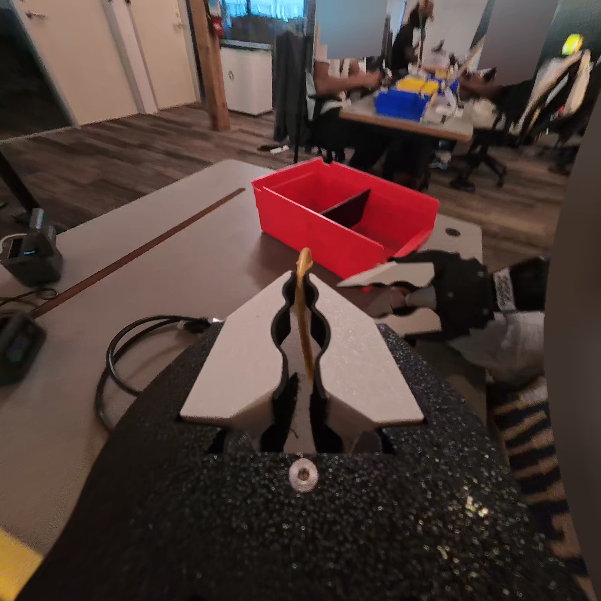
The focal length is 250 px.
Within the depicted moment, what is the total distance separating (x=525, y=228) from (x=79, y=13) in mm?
4952

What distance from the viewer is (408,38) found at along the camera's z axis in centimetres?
289.7

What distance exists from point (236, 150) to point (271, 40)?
102.77 inches

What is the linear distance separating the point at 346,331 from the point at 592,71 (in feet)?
12.632

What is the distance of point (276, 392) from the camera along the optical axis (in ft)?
0.230

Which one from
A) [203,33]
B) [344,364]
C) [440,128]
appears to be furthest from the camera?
[203,33]

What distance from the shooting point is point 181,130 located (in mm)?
3203

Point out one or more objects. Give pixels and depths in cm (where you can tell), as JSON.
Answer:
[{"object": "short yellow ethernet cord", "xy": [304, 325]}, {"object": "red bin", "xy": [328, 224], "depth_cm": 39.0}]

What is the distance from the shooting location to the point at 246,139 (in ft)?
10.385

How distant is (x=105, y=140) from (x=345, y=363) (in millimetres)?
3946

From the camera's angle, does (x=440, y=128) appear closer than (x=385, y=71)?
Yes

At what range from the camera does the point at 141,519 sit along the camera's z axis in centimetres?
4.4

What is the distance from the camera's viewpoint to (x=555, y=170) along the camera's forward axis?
309.6 centimetres

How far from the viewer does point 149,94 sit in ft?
11.697

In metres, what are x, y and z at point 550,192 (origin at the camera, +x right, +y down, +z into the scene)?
(2.584, -1.113, 2.603)

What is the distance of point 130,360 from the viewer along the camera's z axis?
1.043 ft

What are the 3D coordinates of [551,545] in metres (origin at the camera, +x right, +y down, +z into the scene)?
(0.190, 0.186, 0.191)

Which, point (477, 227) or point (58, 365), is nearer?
point (58, 365)
